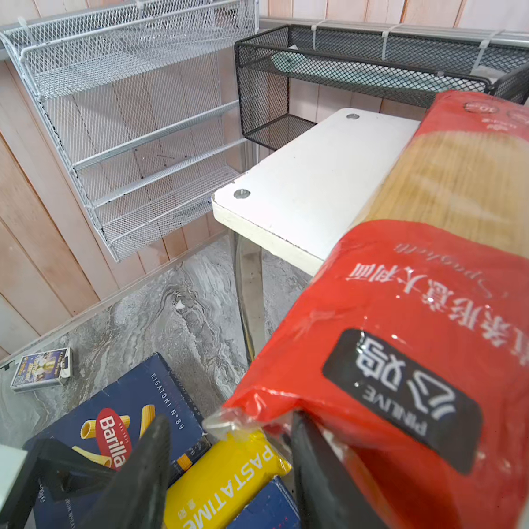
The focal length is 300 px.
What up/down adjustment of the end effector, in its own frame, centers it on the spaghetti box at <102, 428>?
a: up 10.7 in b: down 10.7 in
b
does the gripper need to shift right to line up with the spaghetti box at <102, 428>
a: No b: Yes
a
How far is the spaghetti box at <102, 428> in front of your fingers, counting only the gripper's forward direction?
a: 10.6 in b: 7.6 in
b
